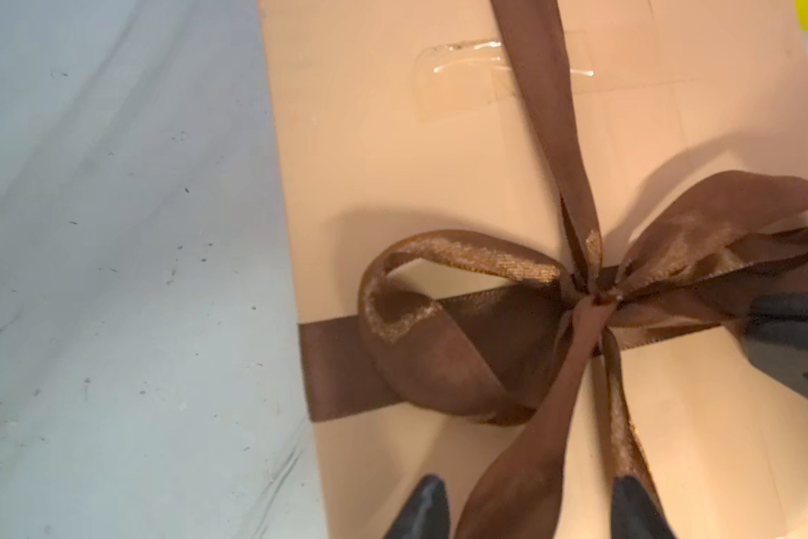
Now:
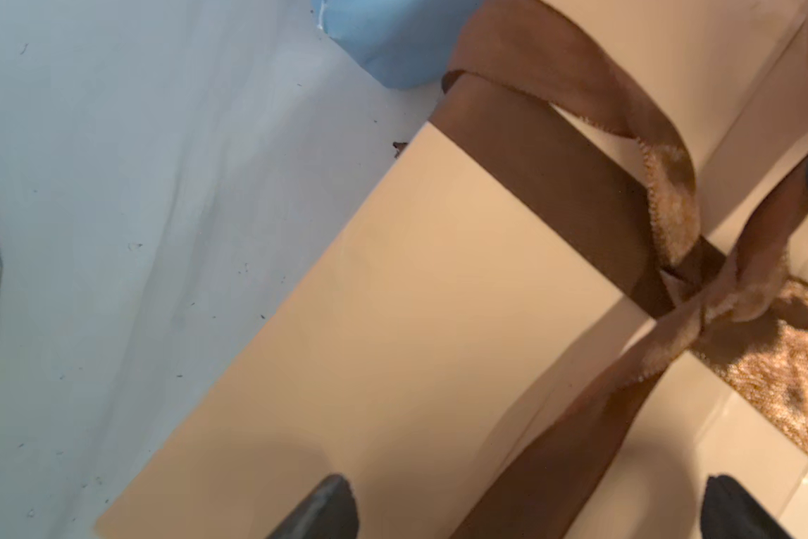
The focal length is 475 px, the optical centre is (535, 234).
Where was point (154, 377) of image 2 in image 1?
[42, 215]
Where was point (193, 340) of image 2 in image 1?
[99, 190]
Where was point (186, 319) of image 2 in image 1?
[97, 167]
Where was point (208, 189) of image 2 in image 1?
[162, 44]
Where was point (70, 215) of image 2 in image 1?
out of view
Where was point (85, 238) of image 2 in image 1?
out of view
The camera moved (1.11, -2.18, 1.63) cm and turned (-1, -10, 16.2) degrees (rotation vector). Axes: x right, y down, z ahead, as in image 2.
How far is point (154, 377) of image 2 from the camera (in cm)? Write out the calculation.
Same point in image 1: (42, 215)
Lens distortion: small, but non-square pixels can throw off triangulation
Estimated depth ≈ 24.3 cm
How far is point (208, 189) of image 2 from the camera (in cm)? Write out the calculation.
Same point in image 1: (162, 44)
Lens distortion: small, but non-square pixels can throw off triangulation
Estimated depth ≈ 25.5 cm
